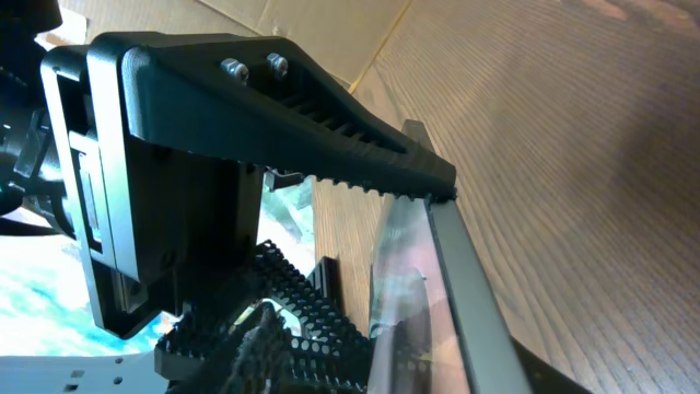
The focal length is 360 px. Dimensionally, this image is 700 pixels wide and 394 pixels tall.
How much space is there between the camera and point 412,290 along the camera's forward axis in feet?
0.270

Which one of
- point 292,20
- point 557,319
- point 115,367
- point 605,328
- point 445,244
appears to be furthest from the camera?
point 292,20

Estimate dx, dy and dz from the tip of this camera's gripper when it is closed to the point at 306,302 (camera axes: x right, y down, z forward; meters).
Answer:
(-0.016, 0.010, 0.053)

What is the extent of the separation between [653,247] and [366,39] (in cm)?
60.1

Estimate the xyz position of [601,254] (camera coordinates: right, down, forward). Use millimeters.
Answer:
(146, 34, 202)

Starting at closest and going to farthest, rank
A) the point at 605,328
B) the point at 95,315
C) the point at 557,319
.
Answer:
the point at 95,315
the point at 605,328
the point at 557,319

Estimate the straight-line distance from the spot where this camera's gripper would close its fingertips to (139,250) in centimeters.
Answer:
6.1

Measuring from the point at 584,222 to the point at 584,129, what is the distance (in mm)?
69

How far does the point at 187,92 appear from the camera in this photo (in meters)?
0.074

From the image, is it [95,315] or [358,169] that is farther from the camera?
[95,315]

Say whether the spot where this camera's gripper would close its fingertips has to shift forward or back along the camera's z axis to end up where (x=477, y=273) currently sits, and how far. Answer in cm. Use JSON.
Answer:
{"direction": "back", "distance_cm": 2.9}

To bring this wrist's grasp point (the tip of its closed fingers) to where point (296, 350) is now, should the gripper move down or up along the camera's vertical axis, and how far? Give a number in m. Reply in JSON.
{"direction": "down", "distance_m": 0.021}

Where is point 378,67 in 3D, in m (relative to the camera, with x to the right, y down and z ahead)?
(0.060, -0.236, 0.655)

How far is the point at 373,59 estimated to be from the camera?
69.5 centimetres

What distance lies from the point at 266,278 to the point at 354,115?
0.299ft

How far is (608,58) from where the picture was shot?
9.70 inches

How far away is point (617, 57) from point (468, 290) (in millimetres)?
266

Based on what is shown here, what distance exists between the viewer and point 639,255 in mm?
186

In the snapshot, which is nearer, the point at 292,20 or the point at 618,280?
the point at 618,280

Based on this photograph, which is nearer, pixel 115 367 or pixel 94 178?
pixel 94 178

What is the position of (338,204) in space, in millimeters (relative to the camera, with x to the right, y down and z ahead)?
(-13, 15, 578)

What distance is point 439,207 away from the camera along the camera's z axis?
3.27 inches

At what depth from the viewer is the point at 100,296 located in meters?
0.116

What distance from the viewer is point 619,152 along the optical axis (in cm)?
21.5

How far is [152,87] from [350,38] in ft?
2.163

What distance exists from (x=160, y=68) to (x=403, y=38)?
601 mm

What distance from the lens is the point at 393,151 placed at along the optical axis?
0.093m
